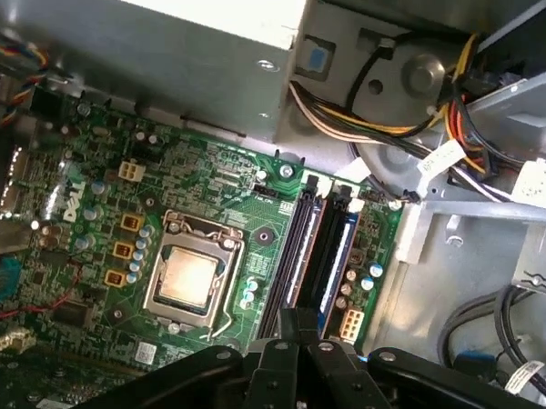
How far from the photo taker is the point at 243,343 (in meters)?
0.23

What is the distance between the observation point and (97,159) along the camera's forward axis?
224 millimetres

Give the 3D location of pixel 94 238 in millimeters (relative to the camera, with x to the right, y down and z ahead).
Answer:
(-113, 22, 224)

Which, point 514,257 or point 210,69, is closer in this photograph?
point 210,69

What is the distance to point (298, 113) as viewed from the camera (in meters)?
0.24

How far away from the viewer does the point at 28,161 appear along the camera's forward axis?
22.1 centimetres

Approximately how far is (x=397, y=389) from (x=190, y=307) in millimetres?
151

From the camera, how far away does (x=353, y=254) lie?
22.2cm

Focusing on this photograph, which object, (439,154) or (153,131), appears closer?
(439,154)

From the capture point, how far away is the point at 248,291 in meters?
0.23

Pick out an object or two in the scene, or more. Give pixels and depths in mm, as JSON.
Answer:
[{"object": "processor", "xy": [189, 276], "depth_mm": 221}, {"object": "motherboard", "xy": [94, 172], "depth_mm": 224}]

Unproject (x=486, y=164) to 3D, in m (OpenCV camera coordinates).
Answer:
(0.126, -0.023, 0.213)

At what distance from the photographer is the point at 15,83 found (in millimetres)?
186

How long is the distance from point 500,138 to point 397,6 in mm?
99

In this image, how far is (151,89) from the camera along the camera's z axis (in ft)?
0.58

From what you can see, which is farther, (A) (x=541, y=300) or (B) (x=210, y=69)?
(A) (x=541, y=300)

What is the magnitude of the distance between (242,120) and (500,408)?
0.15 m

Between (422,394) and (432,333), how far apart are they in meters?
0.17
